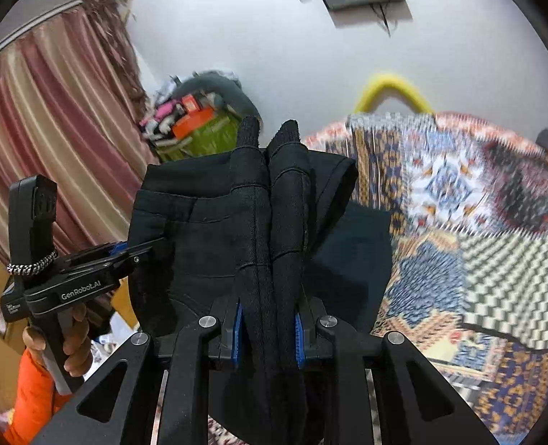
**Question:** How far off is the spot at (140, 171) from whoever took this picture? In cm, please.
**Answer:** Roughly 138.6 cm

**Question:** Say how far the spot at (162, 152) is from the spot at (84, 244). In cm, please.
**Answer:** Roughly 86.0 cm

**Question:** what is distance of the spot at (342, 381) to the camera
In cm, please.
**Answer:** Roughly 4.7 cm

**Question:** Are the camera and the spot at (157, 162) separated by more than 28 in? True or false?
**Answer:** True

